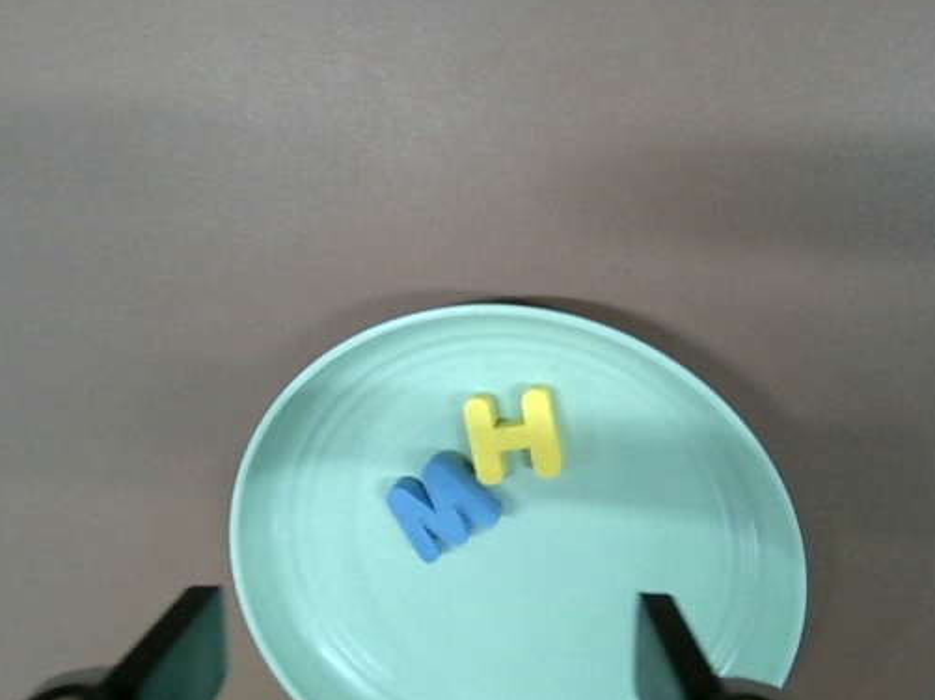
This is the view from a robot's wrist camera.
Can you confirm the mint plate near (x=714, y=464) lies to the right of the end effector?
Yes.
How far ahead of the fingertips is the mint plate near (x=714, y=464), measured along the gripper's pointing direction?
7.7 centimeters or so.
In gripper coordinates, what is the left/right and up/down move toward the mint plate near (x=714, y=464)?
The gripper should go 8.9 centimeters to the right and 2.0 centimeters up.
